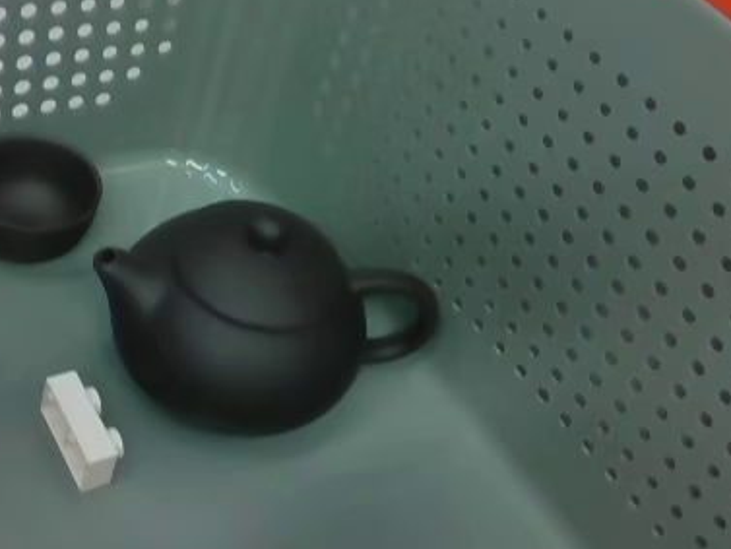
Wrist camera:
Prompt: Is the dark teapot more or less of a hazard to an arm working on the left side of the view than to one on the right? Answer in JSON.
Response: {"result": "more"}

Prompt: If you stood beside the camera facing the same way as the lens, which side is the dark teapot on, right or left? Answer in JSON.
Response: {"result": "left"}

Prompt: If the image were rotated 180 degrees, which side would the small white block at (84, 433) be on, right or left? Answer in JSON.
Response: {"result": "right"}

